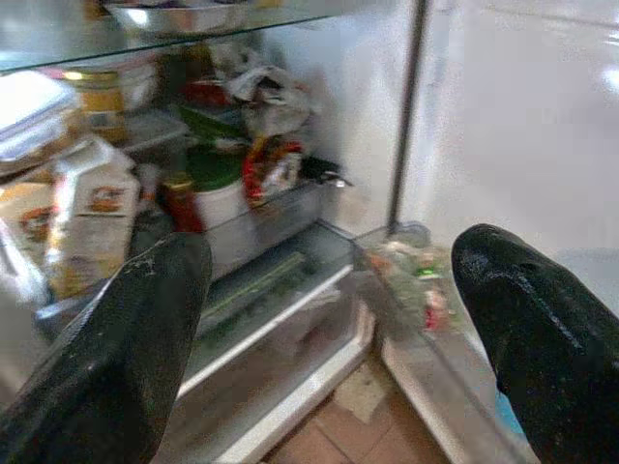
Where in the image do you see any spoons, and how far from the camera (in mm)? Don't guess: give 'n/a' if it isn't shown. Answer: n/a
Give the pixel coordinates of a carton. Don't guess: give 'n/a' if it isn't shown. Answer: (92, 217)
What's the range from the camera to the surface at (406, 69)? Use mm. Answer: 531
